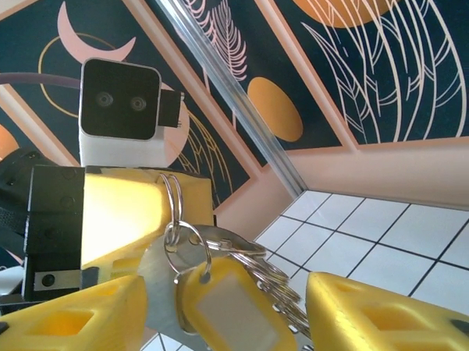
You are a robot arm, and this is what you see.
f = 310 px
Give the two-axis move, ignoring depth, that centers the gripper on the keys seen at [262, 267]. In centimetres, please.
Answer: right: 1.2cm; up: 0.3cm
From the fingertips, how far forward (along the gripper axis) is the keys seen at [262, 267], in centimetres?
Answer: 0.6cm
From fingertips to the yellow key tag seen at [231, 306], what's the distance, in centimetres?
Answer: 0.5cm
